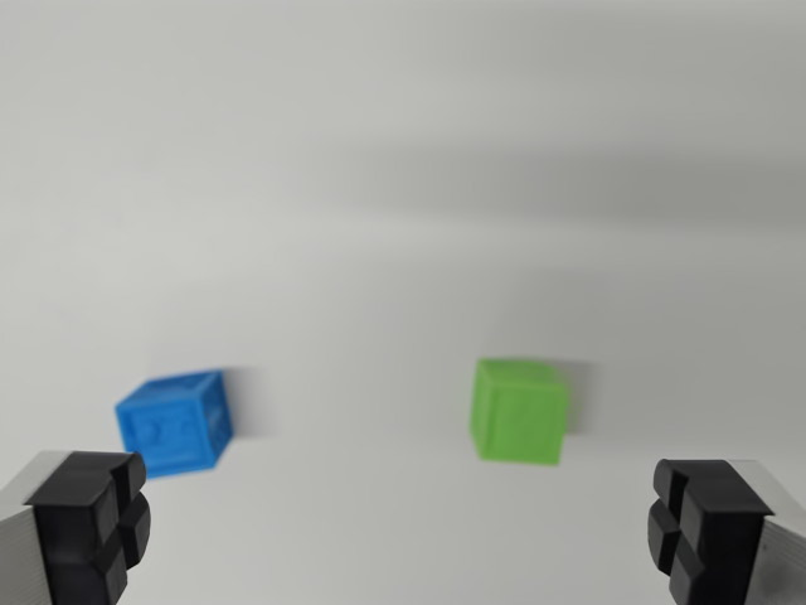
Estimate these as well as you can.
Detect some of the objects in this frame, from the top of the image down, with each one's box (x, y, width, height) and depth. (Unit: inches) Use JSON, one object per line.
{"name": "green block", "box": [471, 359, 97, 106], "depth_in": 16.4}
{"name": "blue block", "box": [116, 371, 117, 107], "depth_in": 15.9}

